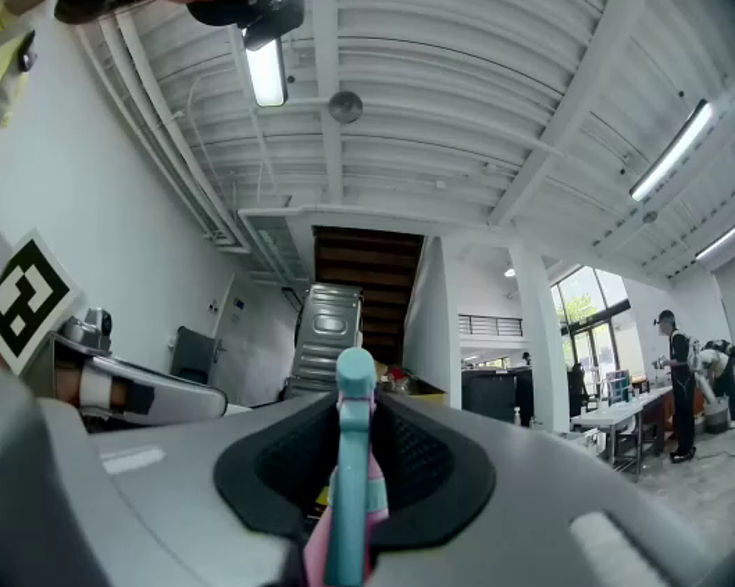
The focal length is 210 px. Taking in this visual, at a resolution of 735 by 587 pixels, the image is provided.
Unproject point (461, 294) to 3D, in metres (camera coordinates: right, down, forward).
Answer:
(3.420, 0.050, 7.256)

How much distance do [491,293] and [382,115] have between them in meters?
7.823

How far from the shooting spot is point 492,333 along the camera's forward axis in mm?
6943

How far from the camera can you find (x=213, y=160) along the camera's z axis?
5.076 ft

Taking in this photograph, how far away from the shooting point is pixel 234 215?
199.1cm

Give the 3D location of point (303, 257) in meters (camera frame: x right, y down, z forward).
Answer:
(-0.827, -0.470, 2.625)

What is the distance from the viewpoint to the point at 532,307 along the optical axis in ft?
5.550

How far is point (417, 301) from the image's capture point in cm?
287.3

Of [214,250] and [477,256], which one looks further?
[477,256]

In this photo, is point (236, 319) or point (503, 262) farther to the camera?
point (503, 262)

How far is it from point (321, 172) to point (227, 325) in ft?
8.128

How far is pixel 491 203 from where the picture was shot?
6.206 ft

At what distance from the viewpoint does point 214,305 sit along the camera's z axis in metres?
2.402

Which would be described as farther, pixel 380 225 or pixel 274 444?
pixel 380 225

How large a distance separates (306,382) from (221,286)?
2000 mm

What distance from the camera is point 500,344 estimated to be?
22.193ft

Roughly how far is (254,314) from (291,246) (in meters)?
1.680
